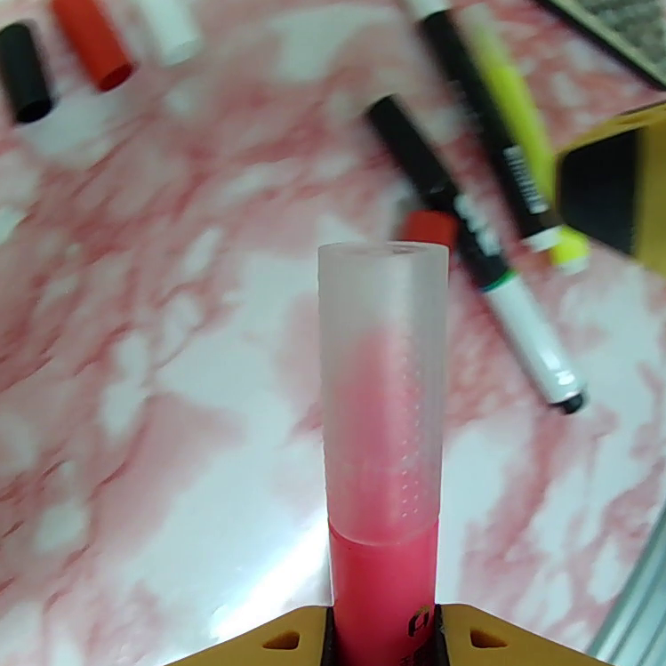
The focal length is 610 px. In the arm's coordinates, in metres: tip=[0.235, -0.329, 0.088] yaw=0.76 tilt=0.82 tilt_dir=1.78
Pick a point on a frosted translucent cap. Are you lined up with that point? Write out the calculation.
Frosted translucent cap: at (381, 357)
Where the gripper would land if it went straight down: (349, 610)
Gap right in the picture ≈ -0.014 m (measured parallel to the ground, though from here the point appears right of the landing spot)
Gap up in the picture ≈ 0.036 m
Picture right, in the arm's axes = (cos(yaw), sin(yaw)) = (cos(0.76), sin(0.76)) = (0.725, 0.689)
Picture up, in the arm's axes = (-sin(yaw), cos(yaw)) = (-0.689, 0.725)
Move = gap right × picture right + gap up × picture up = -0.014 × (0.725, 0.689) + 0.036 × (-0.689, 0.725) = (-0.035, 0.016) m
Target = tip + move = (0.235, -0.329) + (-0.035, 0.016) = (0.200, -0.313) m
Distance to move = √((-0.035)² + 0.016²) = 0.038 m
Lined up (within 0.02 m)? 0.038 ≥ 0.02, so no
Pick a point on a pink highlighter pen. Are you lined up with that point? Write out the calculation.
Pink highlighter pen: at (381, 568)
Where the gripper would land if it went straight down: (349, 610)
Gap right in the picture ≈ -0.007 m (measured parallel to the ground, though from here the point appears right of the landing spot)
Gap up in the picture ≈ 0.011 m
Picture right, in the arm's axes = (cos(yaw), sin(yaw)) = (cos(0.76), sin(0.76)) = (0.725, 0.689)
Picture up, in the arm's axes = (-sin(yaw), cos(yaw)) = (-0.689, 0.725)
Move = gap right × picture right + gap up × picture up = -0.007 × (0.725, 0.689) + 0.011 × (-0.689, 0.725) = (-0.013, 0.003) m
Target = tip + move = (0.235, -0.329) + (-0.013, 0.003) = (0.222, -0.326) m
Distance to move = √((-0.013)² + 0.003²) = 0.013 m
Lined up (within 0.02 m)? 0.013 < 0.02, so yes
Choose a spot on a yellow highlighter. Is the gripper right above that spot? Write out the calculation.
Yellow highlighter: at (518, 134)
Where the gripper would land if it went straight down: (349, 610)
Gap right in the picture ≈ 0.125 m
Gap up in the picture ≈ 0.160 m
Picture right, in the arm's axes = (cos(yaw), sin(yaw)) = (cos(0.76), sin(0.76)) = (0.725, 0.689)
Picture up, in the arm's axes = (-sin(yaw), cos(yaw)) = (-0.689, 0.725)
Move = gap right × picture right + gap up × picture up = 0.125 × (0.725, 0.689) + 0.160 × (-0.689, 0.725) = (-0.020, 0.202) m
Target = tip + move = (0.235, -0.329) + (-0.020, 0.202) = (0.215, -0.127) m
Distance to move = √((-0.020)² + 0.202²) = 0.203 m
Lined up (within 0.02 m)? 0.203 ≥ 0.02, so no
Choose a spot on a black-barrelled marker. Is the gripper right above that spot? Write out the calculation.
Black-barrelled marker: at (443, 188)
Where the gripper would land if it went straight down: (349, 610)
Gap right in the picture ≈ 0.077 m
Gap up in the picture ≈ 0.119 m
Picture right, in the arm's axes = (cos(yaw), sin(yaw)) = (cos(0.76), sin(0.76)) = (0.725, 0.689)
Picture up, in the arm's axes = (-sin(yaw), cos(yaw)) = (-0.689, 0.725)
Move = gap right × picture right + gap up × picture up = 0.077 × (0.725, 0.689) + 0.119 × (-0.689, 0.725) = (-0.026, 0.139) m
Target = tip + move = (0.235, -0.329) + (-0.026, 0.139) = (0.209, -0.190) m
Distance to move = √((-0.026)² + 0.139²) = 0.141 m
Lined up (within 0.02 m)? 0.141 ≥ 0.02, so no
